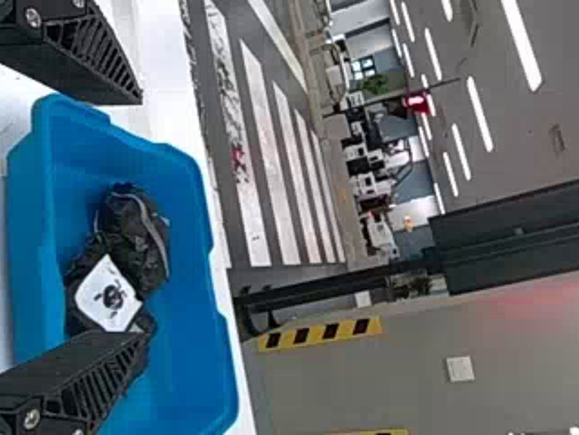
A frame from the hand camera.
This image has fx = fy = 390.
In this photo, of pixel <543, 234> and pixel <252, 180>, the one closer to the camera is pixel <543, 234>.
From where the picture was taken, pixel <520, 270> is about 157 cm away.
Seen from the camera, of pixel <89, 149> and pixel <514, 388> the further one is pixel <514, 388>.
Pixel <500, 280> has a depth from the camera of 160 cm.
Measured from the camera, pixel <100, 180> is 43 cm away.
